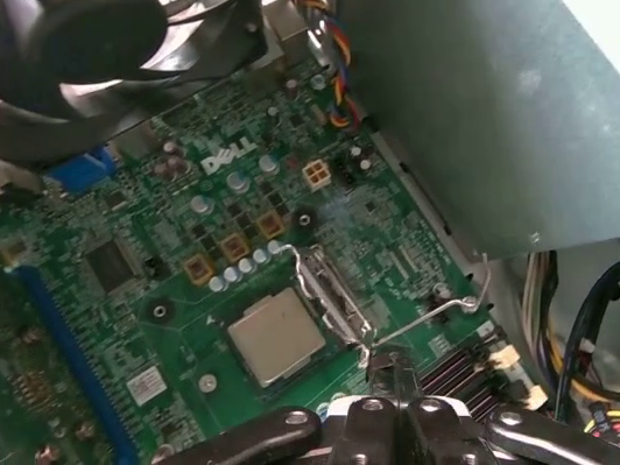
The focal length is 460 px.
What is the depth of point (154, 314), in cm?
20.3
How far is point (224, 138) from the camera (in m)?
0.223
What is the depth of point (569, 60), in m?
0.102
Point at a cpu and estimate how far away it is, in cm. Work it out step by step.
Location: (275, 336)
Edges: (254, 304), (297, 371)
Size in pixels = √((297 − 254)² + (371 − 304)²) = 80 px
True size ≈ 3.4 cm
Distance from the camera = focal length × true size ÷ size in pixels = 460 × 3.4 ÷ 80 = 19.6 cm
